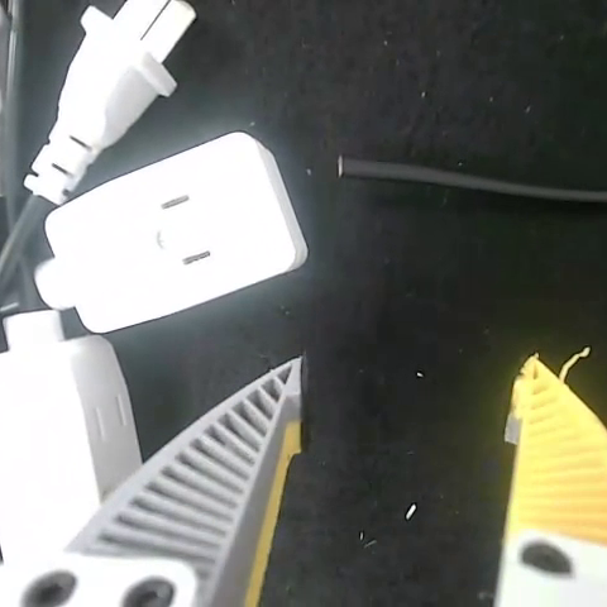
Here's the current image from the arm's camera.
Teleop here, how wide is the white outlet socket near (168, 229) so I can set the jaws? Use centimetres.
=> approximately 3.0 centimetres
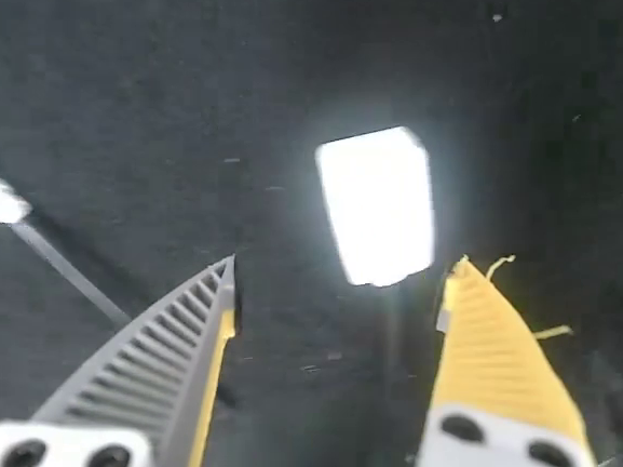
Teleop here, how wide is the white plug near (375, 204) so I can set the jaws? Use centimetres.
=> approximately 3.7 centimetres
